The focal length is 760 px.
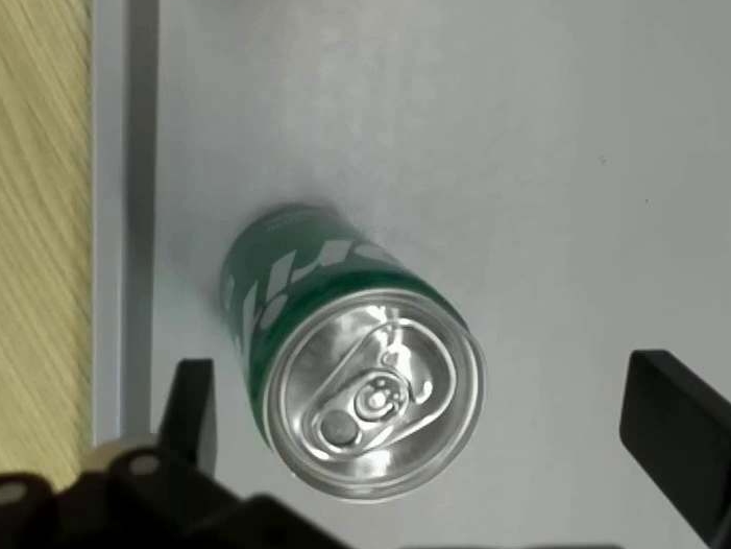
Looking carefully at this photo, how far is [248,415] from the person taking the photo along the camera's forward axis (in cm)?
28.5

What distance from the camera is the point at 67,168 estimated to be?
0.251 metres

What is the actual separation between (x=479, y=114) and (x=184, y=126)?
105 mm

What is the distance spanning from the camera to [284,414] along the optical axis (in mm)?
174

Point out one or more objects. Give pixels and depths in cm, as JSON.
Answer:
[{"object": "tray", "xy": [540, 142], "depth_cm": 29.2}, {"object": "green can", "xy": [373, 392], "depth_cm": 17.5}]

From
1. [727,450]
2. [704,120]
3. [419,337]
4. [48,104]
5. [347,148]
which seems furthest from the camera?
[704,120]

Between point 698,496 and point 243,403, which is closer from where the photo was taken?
point 698,496

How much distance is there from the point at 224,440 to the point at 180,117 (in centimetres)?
12.1

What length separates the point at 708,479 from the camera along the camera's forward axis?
138 mm

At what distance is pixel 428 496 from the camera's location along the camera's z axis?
0.315 meters

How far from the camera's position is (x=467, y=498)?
1.052 ft

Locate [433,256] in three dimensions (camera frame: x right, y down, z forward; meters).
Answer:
(0.025, -0.007, 0.292)

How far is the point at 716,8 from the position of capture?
29.7 cm

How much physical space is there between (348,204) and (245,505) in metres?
0.190

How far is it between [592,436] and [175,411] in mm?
240

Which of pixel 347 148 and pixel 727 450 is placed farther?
pixel 347 148

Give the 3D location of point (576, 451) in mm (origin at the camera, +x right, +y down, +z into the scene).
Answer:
(87, 74, 329)

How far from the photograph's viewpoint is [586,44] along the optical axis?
0.288m
